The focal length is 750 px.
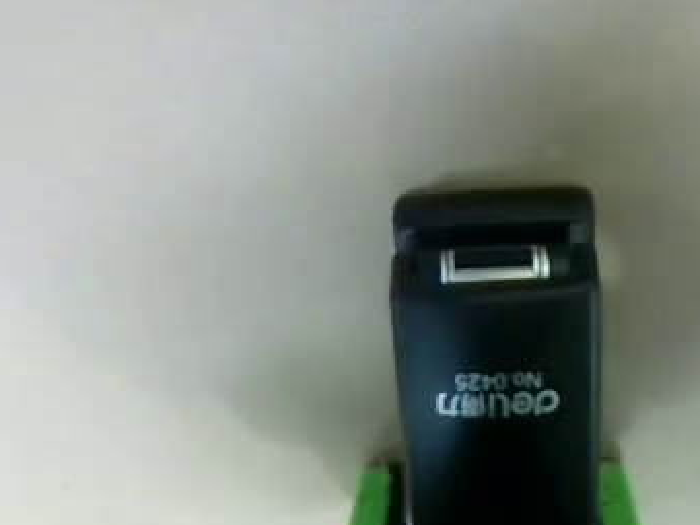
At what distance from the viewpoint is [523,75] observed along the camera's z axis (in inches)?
4.42

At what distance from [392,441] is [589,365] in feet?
0.215

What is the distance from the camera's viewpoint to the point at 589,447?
0.098 m

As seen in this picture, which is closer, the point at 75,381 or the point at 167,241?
the point at 167,241

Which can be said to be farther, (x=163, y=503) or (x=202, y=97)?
(x=163, y=503)

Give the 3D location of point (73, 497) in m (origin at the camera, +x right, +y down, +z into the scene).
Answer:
(-0.072, 0.058, 0.176)

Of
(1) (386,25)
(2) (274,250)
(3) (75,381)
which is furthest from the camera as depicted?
(3) (75,381)

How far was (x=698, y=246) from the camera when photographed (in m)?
0.120

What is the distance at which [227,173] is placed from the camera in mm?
128

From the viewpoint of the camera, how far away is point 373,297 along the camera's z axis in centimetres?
13.5

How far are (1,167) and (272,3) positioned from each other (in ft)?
0.207

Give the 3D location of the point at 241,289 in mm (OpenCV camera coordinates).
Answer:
(-20, 5, 138)

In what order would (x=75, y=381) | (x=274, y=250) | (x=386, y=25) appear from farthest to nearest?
(x=75, y=381)
(x=274, y=250)
(x=386, y=25)

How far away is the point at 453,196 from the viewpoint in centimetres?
12.0

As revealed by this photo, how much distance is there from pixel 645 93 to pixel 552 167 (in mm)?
20

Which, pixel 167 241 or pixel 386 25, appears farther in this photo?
pixel 167 241

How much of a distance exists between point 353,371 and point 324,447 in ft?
0.070

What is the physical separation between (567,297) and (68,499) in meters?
0.143

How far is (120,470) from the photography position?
0.550 feet

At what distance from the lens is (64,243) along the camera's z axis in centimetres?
14.0

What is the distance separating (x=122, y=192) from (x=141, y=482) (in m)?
0.074

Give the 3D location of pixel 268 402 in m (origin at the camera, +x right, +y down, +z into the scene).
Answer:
(-0.017, 0.028, 0.150)

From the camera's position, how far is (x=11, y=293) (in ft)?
0.486
